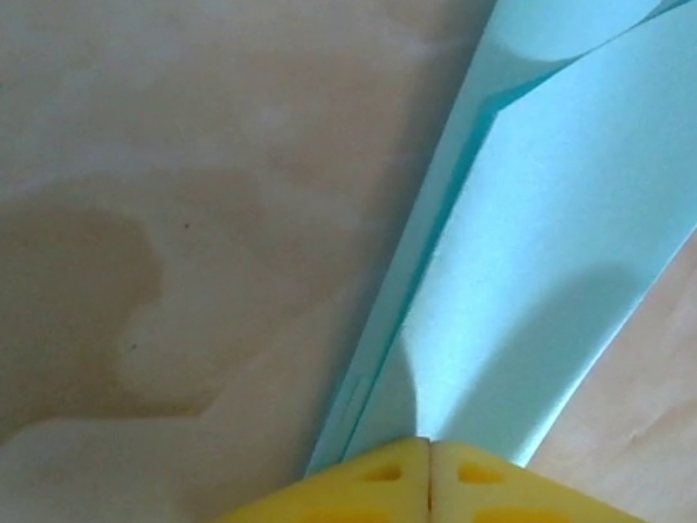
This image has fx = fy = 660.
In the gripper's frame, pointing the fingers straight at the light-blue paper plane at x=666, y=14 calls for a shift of 3.8cm to the right and 5.8cm up.
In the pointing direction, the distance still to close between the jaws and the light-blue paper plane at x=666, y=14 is 4.3cm.
